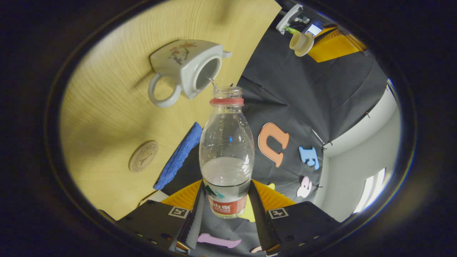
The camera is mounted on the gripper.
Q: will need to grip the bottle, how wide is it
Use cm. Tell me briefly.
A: 5.0 centimeters, roughly.
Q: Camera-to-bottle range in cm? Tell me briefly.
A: 9.7 centimeters.
